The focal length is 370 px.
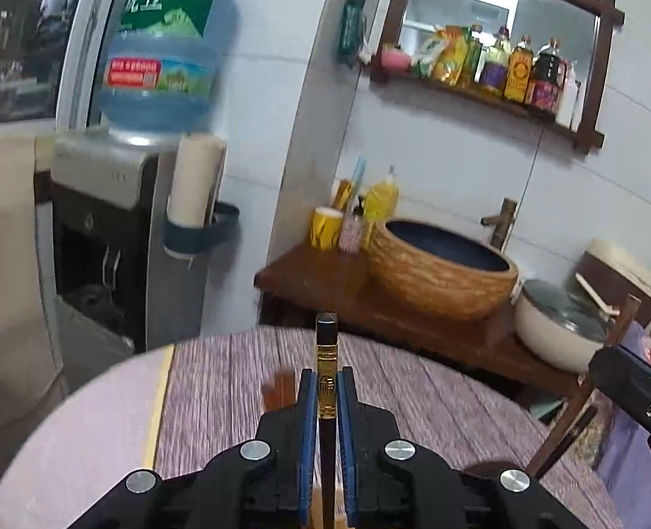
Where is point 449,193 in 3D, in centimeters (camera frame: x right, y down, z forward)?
(37.6, -21.8, 107.3)

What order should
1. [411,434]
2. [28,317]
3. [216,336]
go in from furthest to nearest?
[28,317] > [216,336] > [411,434]

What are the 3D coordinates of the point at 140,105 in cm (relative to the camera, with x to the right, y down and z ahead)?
(-36.4, -32.0, 62.1)

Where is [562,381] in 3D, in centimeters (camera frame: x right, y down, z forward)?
(52.7, 25.2, 66.9)

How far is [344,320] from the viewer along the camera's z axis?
30.39 inches

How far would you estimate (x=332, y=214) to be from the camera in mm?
1054

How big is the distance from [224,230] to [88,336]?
1.441 feet

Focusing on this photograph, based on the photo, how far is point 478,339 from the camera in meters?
0.747

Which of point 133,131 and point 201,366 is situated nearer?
point 201,366

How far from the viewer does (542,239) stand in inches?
39.88

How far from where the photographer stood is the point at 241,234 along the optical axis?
0.881 metres

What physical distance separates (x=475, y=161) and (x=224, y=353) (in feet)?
2.951

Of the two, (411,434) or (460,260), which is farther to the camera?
(460,260)

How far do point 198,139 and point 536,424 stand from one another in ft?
2.535

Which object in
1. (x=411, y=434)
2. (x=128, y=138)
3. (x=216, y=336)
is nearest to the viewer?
(x=411, y=434)

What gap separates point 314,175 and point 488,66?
0.591 meters

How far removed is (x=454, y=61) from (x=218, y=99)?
0.641 metres

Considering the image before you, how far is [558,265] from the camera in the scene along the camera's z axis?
1.015 m

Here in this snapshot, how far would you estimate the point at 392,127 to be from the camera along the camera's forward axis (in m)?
1.072

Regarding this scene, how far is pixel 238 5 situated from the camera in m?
0.708

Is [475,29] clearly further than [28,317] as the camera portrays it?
Yes

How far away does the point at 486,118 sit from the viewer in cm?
97.5

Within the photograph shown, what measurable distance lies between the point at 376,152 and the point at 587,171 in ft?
2.233
